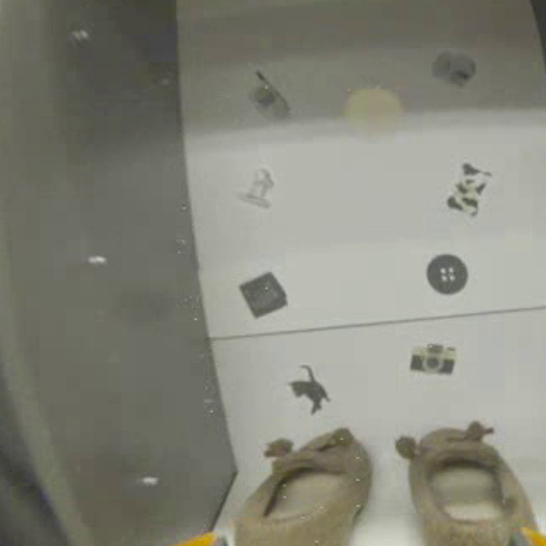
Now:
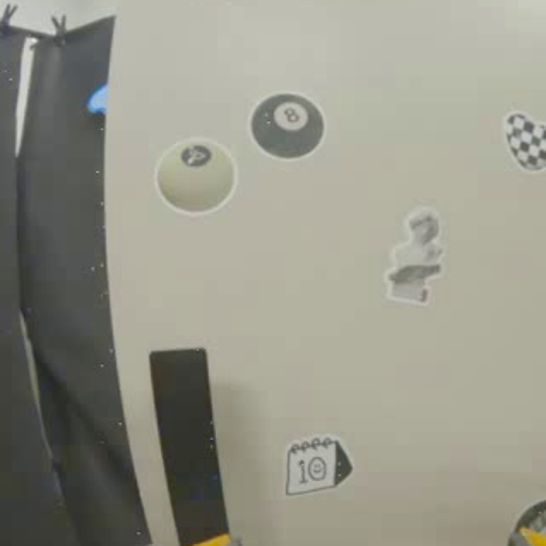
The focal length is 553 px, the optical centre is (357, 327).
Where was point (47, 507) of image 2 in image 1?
out of view
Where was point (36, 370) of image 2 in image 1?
out of view
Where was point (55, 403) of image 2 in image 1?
out of view
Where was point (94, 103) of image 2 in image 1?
out of view
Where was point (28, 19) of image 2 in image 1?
out of view
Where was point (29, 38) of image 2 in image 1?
out of view
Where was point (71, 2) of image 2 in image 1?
out of view
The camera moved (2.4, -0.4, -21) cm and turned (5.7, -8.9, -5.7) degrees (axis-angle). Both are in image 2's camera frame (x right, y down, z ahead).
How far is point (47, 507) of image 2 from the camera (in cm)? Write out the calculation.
Same point in image 1: out of view, so can't triangulate
Depth by eye ≈ 102.0 cm
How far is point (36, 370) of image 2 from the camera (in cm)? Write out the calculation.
Same point in image 1: out of view, so can't triangulate
Depth by eye ≈ 105.8 cm
